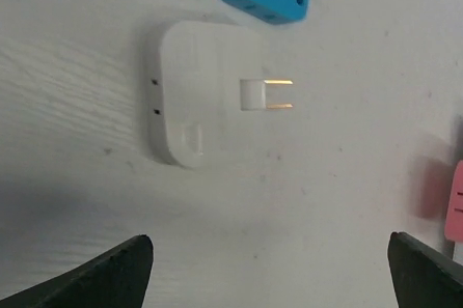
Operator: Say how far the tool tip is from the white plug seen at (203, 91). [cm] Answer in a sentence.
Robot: From the fingertips, the distance to the white plug seen at (203, 91) comes to 7.5 centimeters.
